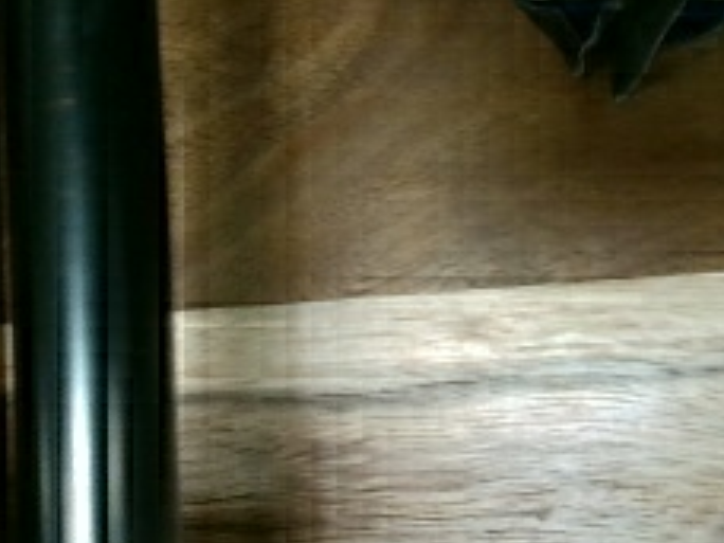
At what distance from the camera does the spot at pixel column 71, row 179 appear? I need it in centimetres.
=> 13.7 cm.
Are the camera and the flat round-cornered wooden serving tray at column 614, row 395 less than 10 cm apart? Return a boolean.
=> False
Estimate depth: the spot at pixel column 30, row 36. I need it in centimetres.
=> 13.9 cm.
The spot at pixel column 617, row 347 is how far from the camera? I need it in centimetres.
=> 18.5 cm.
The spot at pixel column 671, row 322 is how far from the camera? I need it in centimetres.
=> 18.3 cm.
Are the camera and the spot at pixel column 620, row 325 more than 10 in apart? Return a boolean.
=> False
